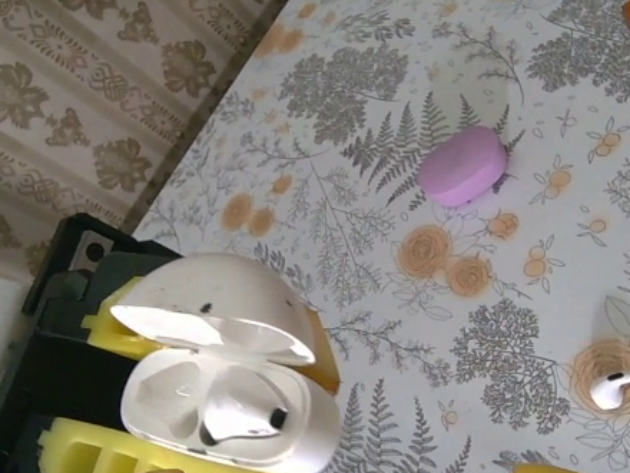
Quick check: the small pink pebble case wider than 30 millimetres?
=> yes
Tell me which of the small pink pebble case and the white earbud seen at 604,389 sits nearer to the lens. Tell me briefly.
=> the white earbud
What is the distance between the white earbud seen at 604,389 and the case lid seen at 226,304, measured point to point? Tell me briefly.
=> They're about 236 millimetres apart.
